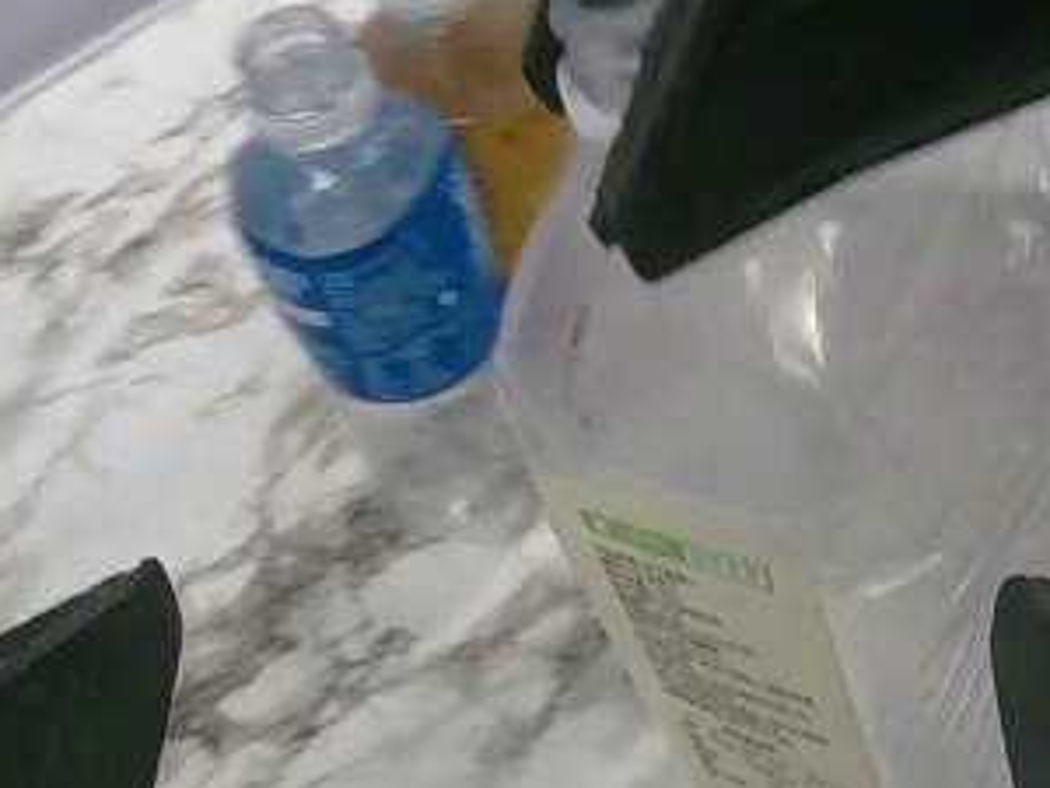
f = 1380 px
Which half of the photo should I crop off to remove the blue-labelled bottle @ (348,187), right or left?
left
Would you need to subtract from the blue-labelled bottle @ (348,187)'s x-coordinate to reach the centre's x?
no
